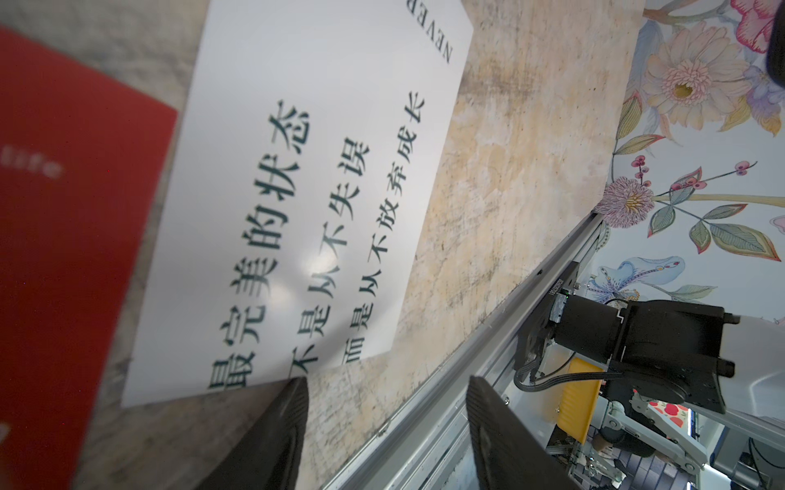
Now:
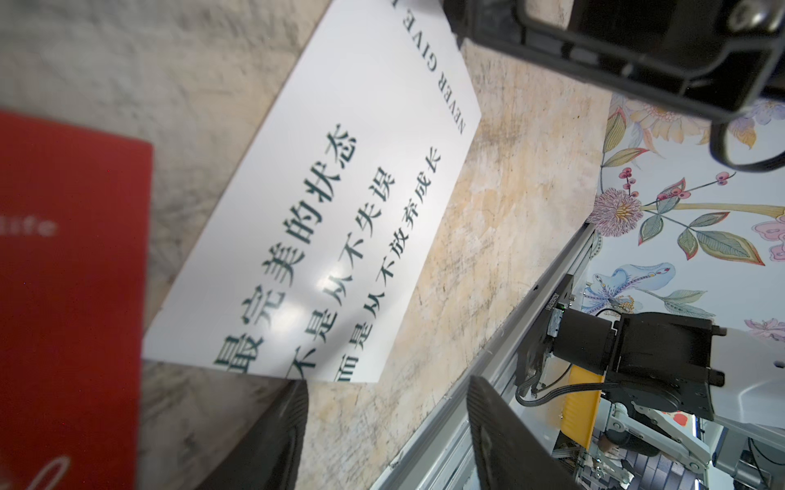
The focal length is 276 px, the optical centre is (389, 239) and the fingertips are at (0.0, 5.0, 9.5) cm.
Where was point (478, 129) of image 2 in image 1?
[485, 66]
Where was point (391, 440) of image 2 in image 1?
[377, 406]
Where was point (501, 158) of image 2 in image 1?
[512, 112]
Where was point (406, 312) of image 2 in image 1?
[408, 278]
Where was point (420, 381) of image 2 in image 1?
[412, 345]
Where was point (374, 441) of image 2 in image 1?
[358, 404]
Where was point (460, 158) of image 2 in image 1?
[449, 94]
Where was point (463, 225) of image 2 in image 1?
[467, 179]
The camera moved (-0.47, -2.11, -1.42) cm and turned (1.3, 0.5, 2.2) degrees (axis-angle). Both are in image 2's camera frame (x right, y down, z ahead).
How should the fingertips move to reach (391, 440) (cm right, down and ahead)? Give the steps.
Match in image 1: (377, 406)
Lens distortion: small, but non-square pixels can throw off triangulation
Depth ~ 14.7 cm
Right of the camera ~ 0.1 cm
Down from the camera ~ 10.1 cm
From the fingertips = (right, down, depth) - fingertips = (0.1, 10.1, 14.7) - (0.0, 5.0, 9.5) = (0.1, 5.1, 5.2) cm
Would the fingertips close on that exact spot? no
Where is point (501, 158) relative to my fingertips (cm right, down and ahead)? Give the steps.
Match in image 1: (512, 112)
Lens distortion: small
Corrected for the turn = (512, 112) rotated by (-1.3, -0.5, -2.2) degrees = (503, 115)
Parallax in y = 115 - 158 = -43 px
Pixels from centre = 115 - 239 = -124 px
Depth = (focal length * move down - pixels from centre * move ahead) / parallax = (276 * (-2.11) - (-124) * (-1.42)) / (-43) = (-582.36 - 176.08) / (-43) = -758.44 / (-43) = 17.6 cm
Right of the camera ~ 7.2 cm
Down from the camera ~ -4.8 cm
From the fingertips = (right, down, depth) - fingertips = (7.2, -4.8, 17.6) - (0.0, 5.0, 9.5) = (7.2, -9.8, 8.1) cm
Would the fingertips close on that exact spot? no
